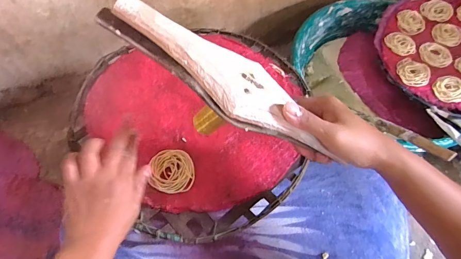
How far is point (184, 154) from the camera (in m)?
0.546
